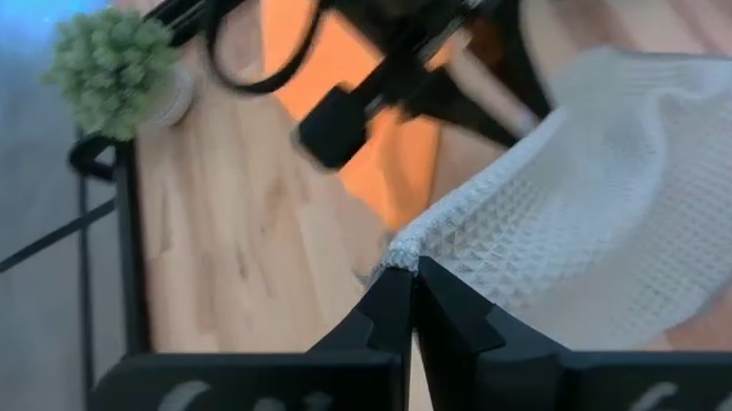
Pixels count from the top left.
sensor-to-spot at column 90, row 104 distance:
44 centimetres.
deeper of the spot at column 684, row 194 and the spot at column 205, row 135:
The spot at column 205, row 135.
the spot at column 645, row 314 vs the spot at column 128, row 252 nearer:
The spot at column 645, row 314.
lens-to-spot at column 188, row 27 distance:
56 centimetres.
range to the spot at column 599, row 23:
34 centimetres.
